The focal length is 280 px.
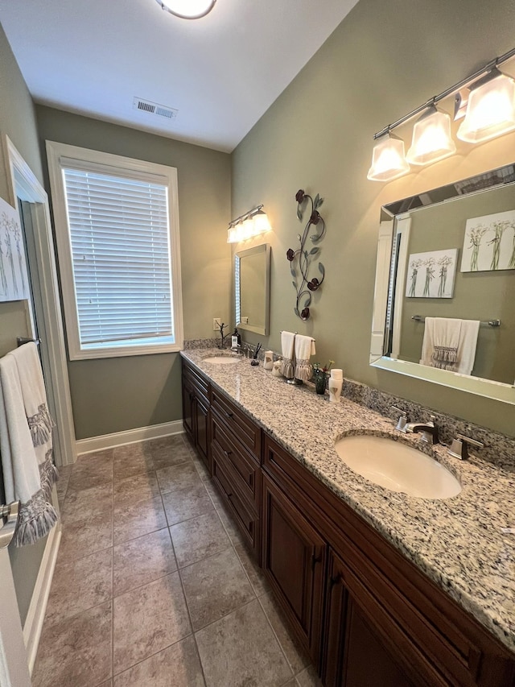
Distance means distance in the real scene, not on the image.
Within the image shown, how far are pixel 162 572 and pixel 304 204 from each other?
7.63 feet

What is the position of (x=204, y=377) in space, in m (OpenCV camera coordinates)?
(-0.40, 0.25, 2.10)

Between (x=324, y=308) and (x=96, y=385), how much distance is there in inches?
86.5

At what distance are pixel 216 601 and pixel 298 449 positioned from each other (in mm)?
977

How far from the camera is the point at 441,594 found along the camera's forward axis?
0.59 metres

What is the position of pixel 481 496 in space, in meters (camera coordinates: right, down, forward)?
(0.65, 0.45, 0.81)

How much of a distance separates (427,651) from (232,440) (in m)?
1.17

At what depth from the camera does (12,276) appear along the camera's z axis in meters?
1.24

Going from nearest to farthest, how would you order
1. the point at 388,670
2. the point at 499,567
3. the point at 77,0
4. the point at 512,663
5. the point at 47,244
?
the point at 512,663
the point at 499,567
the point at 388,670
the point at 77,0
the point at 47,244

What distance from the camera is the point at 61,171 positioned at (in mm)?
2242

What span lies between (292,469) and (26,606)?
4.17 ft

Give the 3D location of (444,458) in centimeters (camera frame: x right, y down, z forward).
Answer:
(67, 41, 100)

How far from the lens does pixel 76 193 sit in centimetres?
233

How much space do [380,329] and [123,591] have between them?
184 cm

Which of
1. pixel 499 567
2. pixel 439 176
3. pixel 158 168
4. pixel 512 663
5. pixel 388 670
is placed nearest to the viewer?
pixel 512 663

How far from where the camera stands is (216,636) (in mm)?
1222

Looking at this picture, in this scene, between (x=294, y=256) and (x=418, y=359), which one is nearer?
(x=418, y=359)

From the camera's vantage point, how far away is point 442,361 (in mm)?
1135

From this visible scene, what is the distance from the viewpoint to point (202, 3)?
1313mm

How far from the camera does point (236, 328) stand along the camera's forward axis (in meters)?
2.92

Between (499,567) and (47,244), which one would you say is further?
(47,244)

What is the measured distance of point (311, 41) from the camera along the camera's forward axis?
1572 mm

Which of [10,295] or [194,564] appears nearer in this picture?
[10,295]
